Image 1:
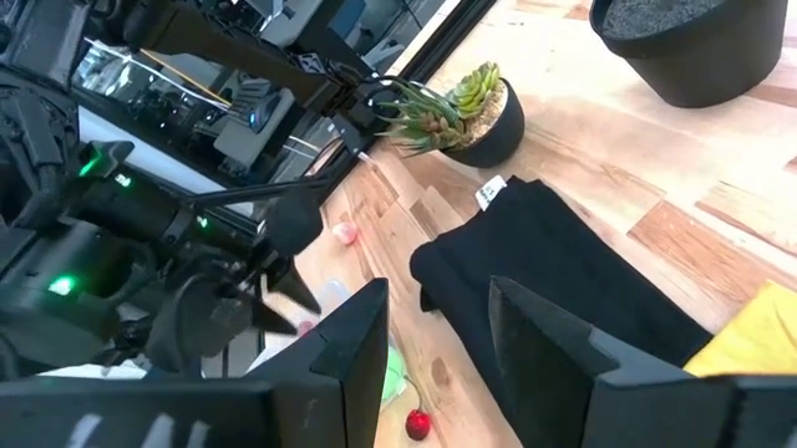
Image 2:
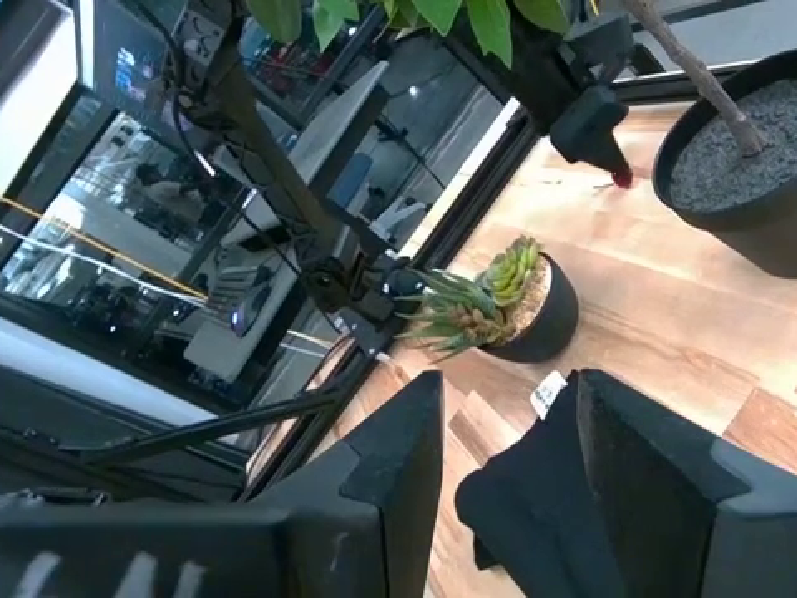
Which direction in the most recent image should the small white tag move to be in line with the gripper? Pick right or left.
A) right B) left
B
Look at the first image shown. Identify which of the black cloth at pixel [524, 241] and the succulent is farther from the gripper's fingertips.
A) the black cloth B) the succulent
B
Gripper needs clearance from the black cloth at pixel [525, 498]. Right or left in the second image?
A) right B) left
B
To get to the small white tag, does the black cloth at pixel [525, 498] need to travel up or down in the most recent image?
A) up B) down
A
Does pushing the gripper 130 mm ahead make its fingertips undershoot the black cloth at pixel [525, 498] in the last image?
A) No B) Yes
B
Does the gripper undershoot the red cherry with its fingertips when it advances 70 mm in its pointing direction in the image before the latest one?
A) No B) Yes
B
